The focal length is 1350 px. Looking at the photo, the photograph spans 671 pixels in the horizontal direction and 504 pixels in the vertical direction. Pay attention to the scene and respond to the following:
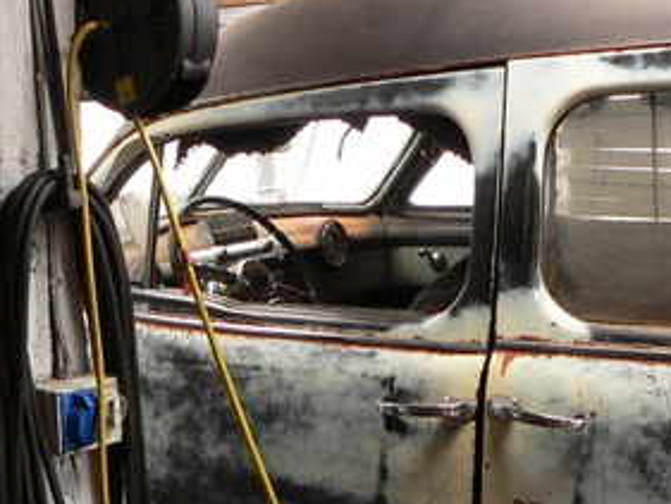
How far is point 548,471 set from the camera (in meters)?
2.63

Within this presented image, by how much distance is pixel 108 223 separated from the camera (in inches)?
99.9

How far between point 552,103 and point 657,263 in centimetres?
39

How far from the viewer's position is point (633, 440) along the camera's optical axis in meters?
2.55

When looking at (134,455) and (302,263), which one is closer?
(134,455)

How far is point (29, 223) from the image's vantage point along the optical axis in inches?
93.7

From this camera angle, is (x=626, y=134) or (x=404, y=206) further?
(x=404, y=206)

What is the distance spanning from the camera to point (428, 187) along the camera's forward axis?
4729 mm

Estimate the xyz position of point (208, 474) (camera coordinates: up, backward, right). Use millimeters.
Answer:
(-517, -3101, -295)

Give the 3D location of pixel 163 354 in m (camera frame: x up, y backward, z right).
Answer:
(-0.25, -3.24, -0.42)

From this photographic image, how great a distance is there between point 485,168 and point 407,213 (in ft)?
5.99

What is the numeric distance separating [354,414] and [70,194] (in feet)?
2.65

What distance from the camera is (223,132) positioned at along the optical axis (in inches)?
133

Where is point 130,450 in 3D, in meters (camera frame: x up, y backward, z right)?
(-0.38, -2.57, -0.40)

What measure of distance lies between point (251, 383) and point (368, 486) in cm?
40

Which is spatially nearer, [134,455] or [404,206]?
[134,455]

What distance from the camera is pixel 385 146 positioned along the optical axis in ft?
18.2

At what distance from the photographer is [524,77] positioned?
283 cm

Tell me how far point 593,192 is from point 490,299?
0.30m

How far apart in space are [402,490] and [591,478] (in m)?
0.42

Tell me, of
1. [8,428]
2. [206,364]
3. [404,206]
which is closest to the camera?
[8,428]

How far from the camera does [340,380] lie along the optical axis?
2924mm

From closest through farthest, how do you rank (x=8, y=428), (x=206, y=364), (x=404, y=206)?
1. (x=8, y=428)
2. (x=206, y=364)
3. (x=404, y=206)
